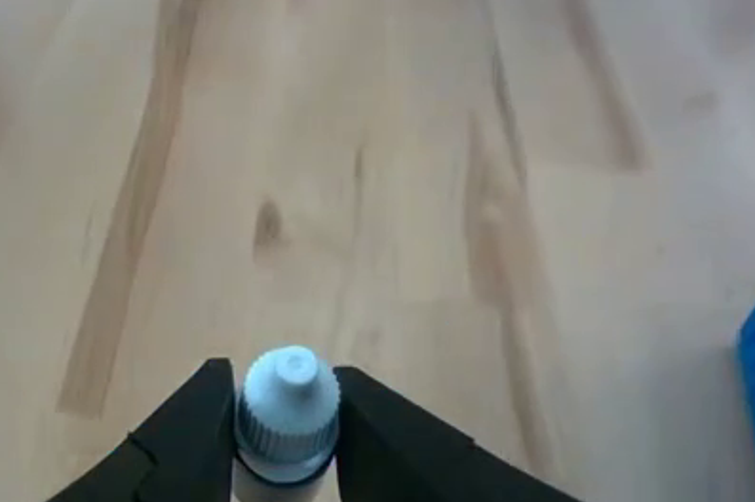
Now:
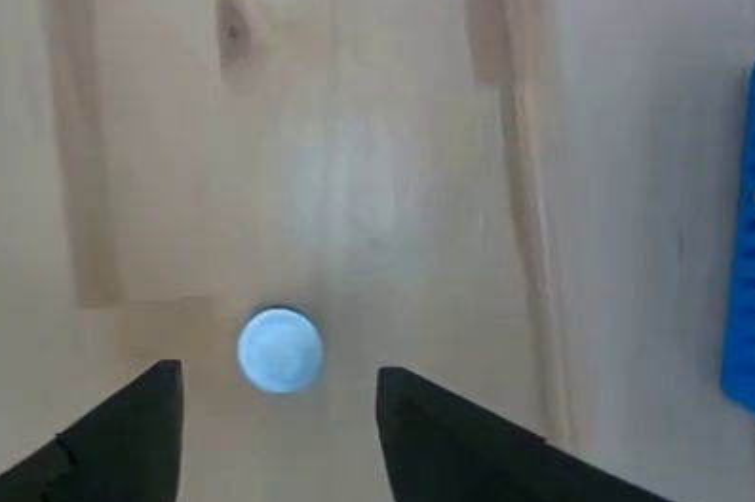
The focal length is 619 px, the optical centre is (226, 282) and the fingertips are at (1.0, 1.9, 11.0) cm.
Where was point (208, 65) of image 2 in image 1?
[241, 243]
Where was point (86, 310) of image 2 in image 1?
[63, 415]
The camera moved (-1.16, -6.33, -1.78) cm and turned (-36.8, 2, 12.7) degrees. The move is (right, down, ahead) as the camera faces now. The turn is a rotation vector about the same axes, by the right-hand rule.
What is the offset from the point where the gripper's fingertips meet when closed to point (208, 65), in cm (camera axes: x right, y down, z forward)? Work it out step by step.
In image 1: (241, 243)
Lens distortion: small
Without the rotation = (241, 243) rotated by (36.8, -2, -12.7) degrees = (153, -241)
Parallax in y = -241 - 65 = -306 px
Pixels from centre = -241 - 282 = -523 px
Depth = (focal length * move down - pixels from centre * move ahead) / parallax = (619 * (-6.33) - (-523) * (-1.78)) / (-306) = (-3918.27 - 930.94) / (-306) = -4849.21 / (-306) = 15.8 cm
Right of the camera = (x - centre x) * depth / focal length = (208 - 226) * 15.8 / 619 = -0.5 cm
Down from the camera = (y - centre y) * depth / focal length = (65 - 282) * 15.8 / 619 = -5.5 cm
Offset = (right, down, depth) - fingertips = (-0.5, -5.5, 15.8) - (1.0, 1.9, 11.0) = (-1.5, -7.4, 4.8) cm
If I closed now, would that point be between the fingertips? no
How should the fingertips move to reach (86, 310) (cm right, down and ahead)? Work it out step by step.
In image 1: (63, 415)
Lens distortion: small
Without the rotation = (63, 415) rotated by (36.8, -2, -12.7) degrees = (18, 41)
Parallax in y = 41 - 310 = -269 px
Pixels from centre = 41 - 282 = -241 px
Depth = (focal length * move down - pixels from centre * move ahead) / parallax = (619 * (-6.33) - (-241) * (-1.78)) / (-269) = (-3918.27 - 428.98) / (-269) = -4347.25 / (-269) = 16.2 cm
Right of the camera = (x - centre x) * depth / focal length = (86 - 226) * 16.2 / 619 = -3.7 cm
Down from the camera = (y - centre y) * depth / focal length = (310 - 282) * 16.2 / 619 = 0.7 cm
Offset = (right, down, depth) - fingertips = (-3.7, 0.7, 16.2) - (1.0, 1.9, 11.0) = (-4.7, -1.2, 5.2) cm
If I closed now, would that point be between the fingertips? no
